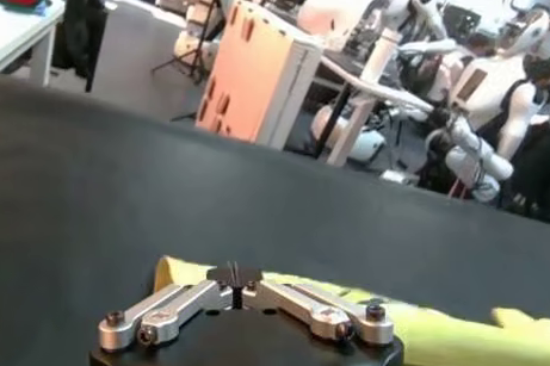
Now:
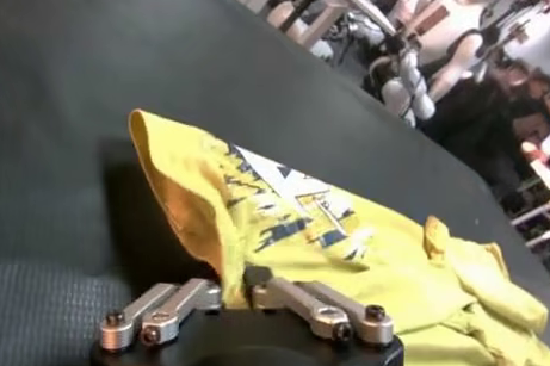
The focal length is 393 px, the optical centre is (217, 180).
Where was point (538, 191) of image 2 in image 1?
out of view
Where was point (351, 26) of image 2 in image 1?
[392, 112]
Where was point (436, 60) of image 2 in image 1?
[493, 118]
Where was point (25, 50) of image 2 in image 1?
[49, 251]
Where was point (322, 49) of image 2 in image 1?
[372, 138]
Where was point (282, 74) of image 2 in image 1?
[297, 196]
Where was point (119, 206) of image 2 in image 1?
out of view
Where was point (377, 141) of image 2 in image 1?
[421, 232]
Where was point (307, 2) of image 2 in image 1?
[342, 103]
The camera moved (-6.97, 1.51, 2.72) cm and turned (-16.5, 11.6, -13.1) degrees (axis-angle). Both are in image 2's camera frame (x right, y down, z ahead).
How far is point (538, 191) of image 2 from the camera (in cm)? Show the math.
In image 1: out of view, so can't triangulate
Estimated depth ≈ 353.4 cm
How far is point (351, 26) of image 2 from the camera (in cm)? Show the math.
In image 1: (392, 112)
Lens distortion: small
Corrected for the turn = (392, 112) rotated by (16.5, -11.6, 13.1) degrees = (337, 31)
Disparity in x = 337 - 351 = -14 px
Pixels from centre = 337 - 217 = 120 px
Depth = (focal length · move right - pixels from centre · move ahead) / disparity = (393 · (-6.97) - 120 · 2.72) / (-14) = (-2739.21 - 326.4) / (-14) = -3065.61 / (-14) = 219.0 cm
